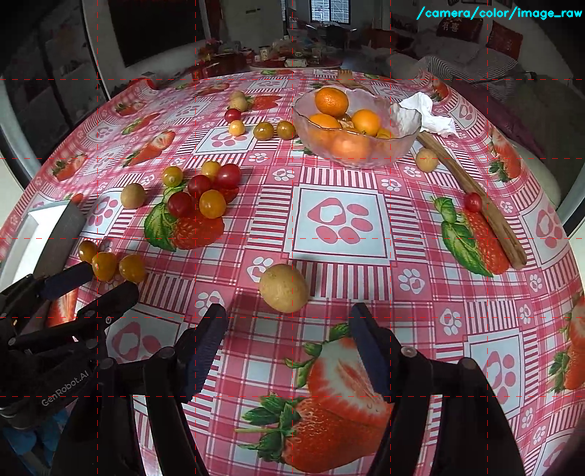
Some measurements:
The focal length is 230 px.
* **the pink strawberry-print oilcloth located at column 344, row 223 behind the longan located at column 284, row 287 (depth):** 4.5 cm.
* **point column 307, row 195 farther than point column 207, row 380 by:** 7.1 cm.
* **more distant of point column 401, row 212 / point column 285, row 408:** Point column 401, row 212.
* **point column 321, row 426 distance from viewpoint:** 8.9 cm.
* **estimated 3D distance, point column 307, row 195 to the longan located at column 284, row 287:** 9.1 cm.
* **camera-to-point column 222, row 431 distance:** 8.9 cm.
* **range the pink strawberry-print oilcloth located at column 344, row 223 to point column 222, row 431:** 15.6 cm.
